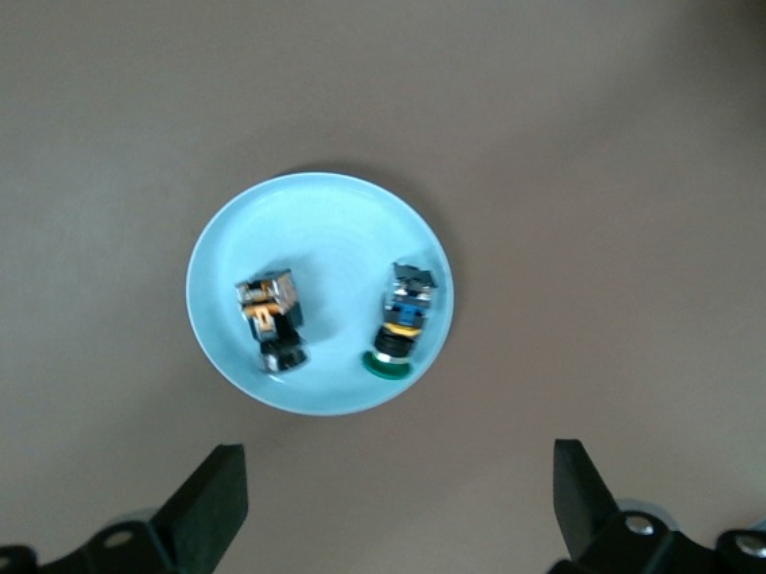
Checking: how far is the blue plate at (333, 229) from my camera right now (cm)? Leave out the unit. 37.3
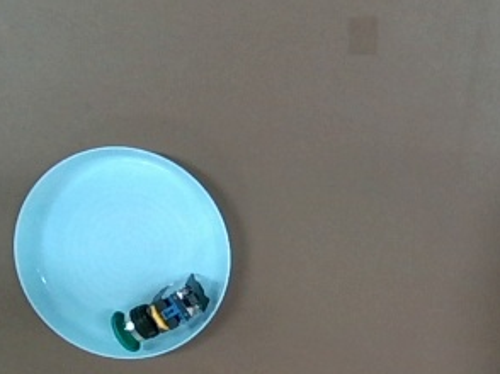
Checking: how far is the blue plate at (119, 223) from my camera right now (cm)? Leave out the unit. 57.3
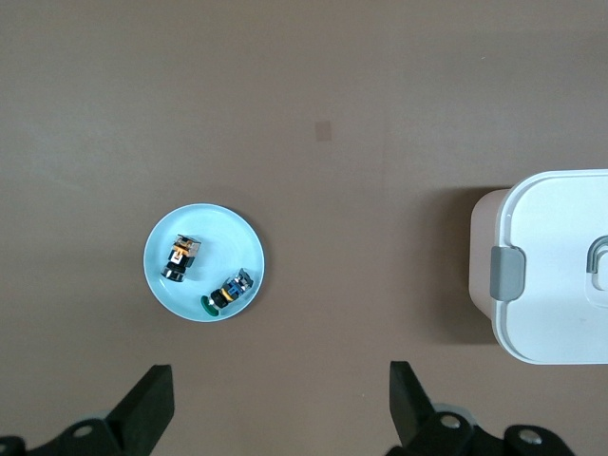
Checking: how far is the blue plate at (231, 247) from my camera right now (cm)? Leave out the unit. 57.9
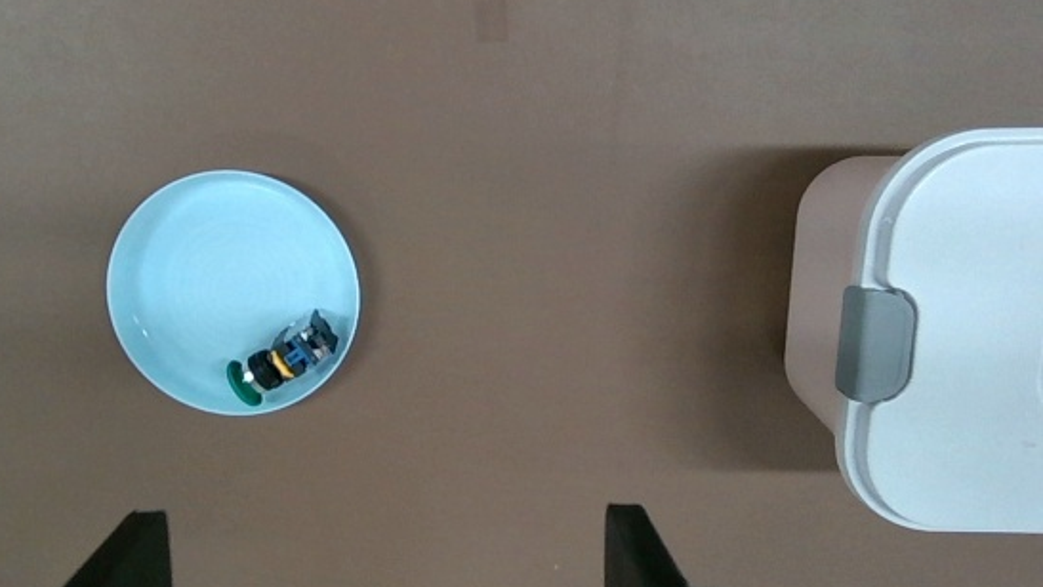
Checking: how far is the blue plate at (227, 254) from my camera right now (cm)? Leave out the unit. 55.3
